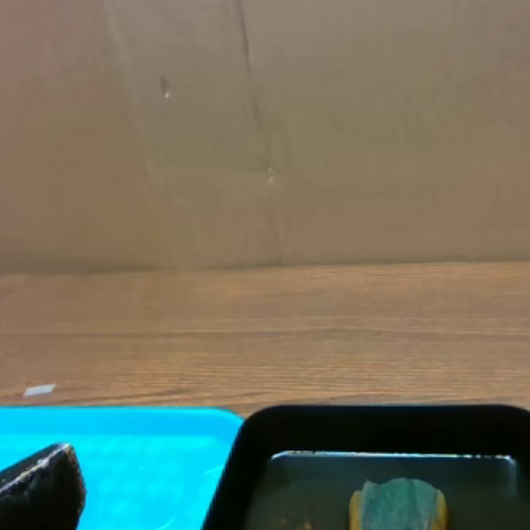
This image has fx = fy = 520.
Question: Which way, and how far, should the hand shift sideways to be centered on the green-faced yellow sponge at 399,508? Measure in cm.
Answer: Just about 3.9 cm to the right.

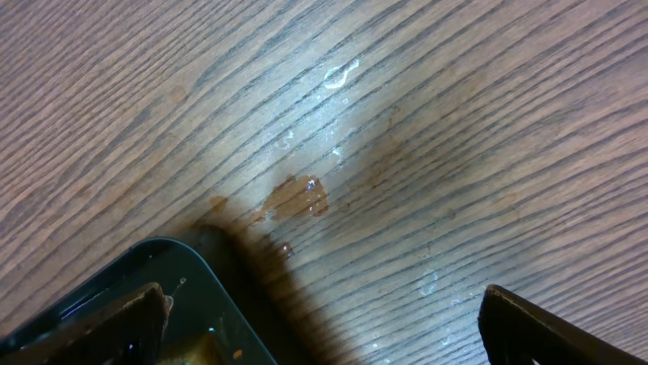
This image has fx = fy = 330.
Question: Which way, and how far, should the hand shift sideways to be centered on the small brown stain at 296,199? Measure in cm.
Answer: Just about 1.4 cm to the left.

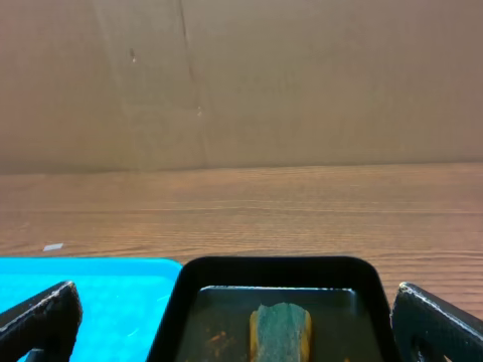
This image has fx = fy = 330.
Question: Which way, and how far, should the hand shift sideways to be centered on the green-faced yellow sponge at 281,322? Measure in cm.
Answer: Just about 3.9 cm to the right.

